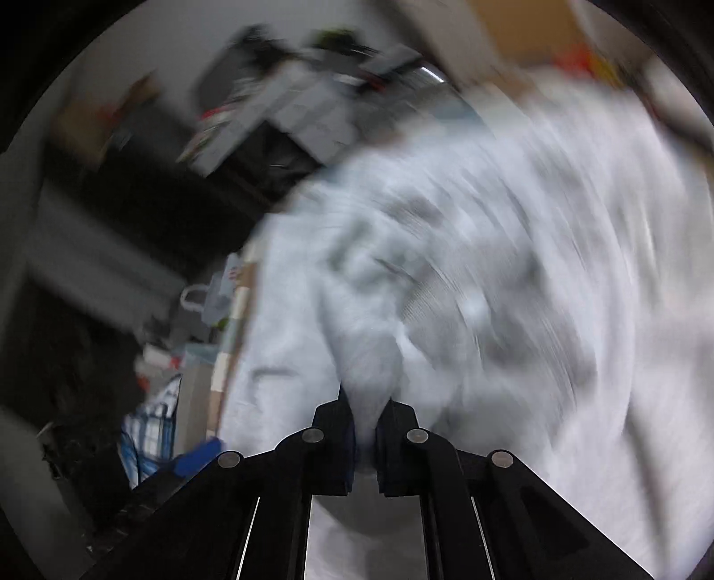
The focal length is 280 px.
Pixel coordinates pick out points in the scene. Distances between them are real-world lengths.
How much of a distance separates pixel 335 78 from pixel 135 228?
6.479 ft

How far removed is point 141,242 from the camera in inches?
71.13

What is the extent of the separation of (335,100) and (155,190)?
135.5 centimetres

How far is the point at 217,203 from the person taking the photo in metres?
1.546

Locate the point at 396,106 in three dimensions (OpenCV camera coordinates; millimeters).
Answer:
(124, -839, 914)

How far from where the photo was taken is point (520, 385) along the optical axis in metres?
0.127

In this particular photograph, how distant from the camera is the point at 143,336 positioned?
1215mm

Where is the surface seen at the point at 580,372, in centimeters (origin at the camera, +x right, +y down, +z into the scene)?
(11.3, 3.3, 11.1)

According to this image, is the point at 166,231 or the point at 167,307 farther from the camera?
the point at 167,307

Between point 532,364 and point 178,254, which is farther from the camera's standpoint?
point 178,254

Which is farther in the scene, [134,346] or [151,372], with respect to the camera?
[134,346]

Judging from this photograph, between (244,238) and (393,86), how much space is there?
150.7cm

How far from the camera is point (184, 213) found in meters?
1.591

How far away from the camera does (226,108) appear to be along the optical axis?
1.100 m

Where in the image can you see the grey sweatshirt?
[446,290]

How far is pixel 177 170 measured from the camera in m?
1.260

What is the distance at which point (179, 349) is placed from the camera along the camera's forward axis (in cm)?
86.8

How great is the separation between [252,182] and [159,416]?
1732mm
